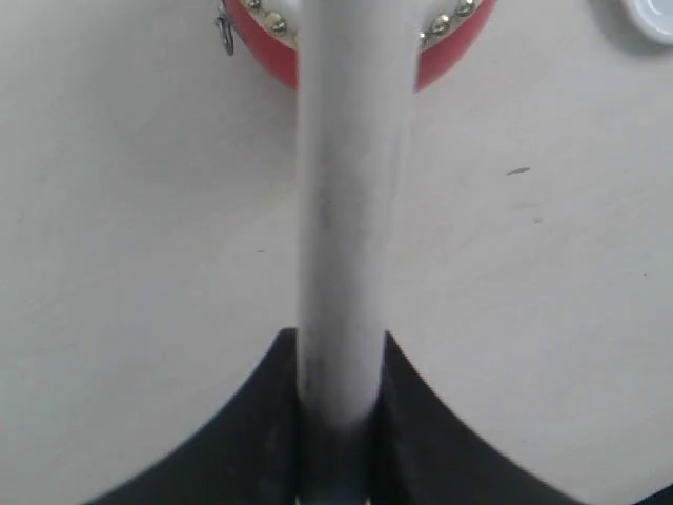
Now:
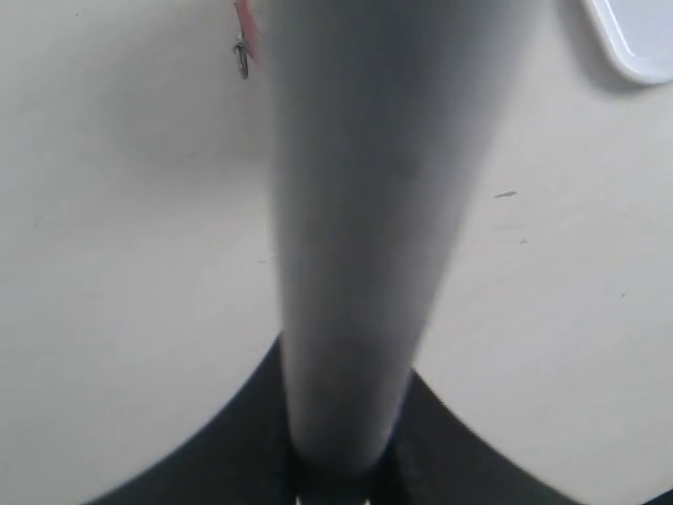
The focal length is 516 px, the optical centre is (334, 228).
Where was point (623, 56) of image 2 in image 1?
[647, 15]
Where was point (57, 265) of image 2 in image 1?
[45, 261]
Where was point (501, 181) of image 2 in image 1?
[514, 157]
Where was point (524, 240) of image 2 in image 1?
[540, 220]
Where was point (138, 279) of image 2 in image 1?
[130, 273]
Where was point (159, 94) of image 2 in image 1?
[142, 74]
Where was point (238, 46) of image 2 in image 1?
[220, 19]
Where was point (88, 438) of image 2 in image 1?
[89, 438]
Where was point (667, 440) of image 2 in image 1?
out of view
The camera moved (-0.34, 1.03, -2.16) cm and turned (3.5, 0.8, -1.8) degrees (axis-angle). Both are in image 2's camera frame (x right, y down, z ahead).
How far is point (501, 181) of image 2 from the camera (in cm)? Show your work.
Same point in image 1: (514, 157)
Lens distortion: small
Without the rotation = (514, 157) rotated by (-3.5, -0.8, 1.8) degrees = (507, 195)
Shift in y = 195 − 181 = 14 px
Pixels from centre = 195 − 228 = -33 px
Depth = (focal length × move down − pixels from centre × move ahead) / shift = (516 × 1.03 − (-33) × (-2.16)) / 14 = (531.48 − 71.28) / 14 = 460.2 / 14 = 32.9 cm
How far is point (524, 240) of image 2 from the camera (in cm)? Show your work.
Same point in image 1: (540, 220)
Lens distortion: small
Without the rotation = (540, 220) rotated by (-3.5, -0.8, 1.8) degrees = (532, 258)
Shift in y = 258 − 240 = 18 px
Pixels from centre = 258 − 228 = 30 px
Depth = (focal length × move down − pixels from centre × move ahead) / shift = (516 × 1.03 − 30 × (-2.16)) / 18 = (531.48 − (-64.8)) / 18 = 596.28 / 18 = 33.1 cm
